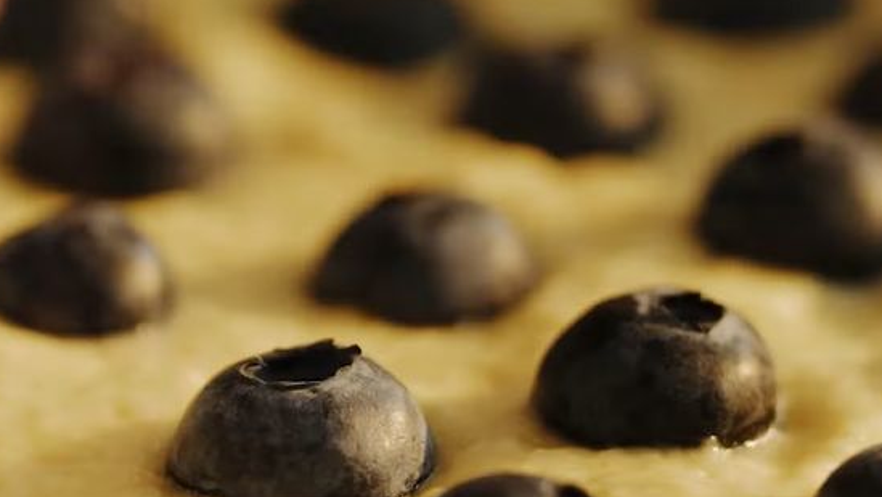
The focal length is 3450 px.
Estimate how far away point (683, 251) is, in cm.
25.9
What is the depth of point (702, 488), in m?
0.22
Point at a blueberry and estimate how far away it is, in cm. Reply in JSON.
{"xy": [302, 433], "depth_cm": 21.4}
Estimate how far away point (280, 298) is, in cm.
25.0
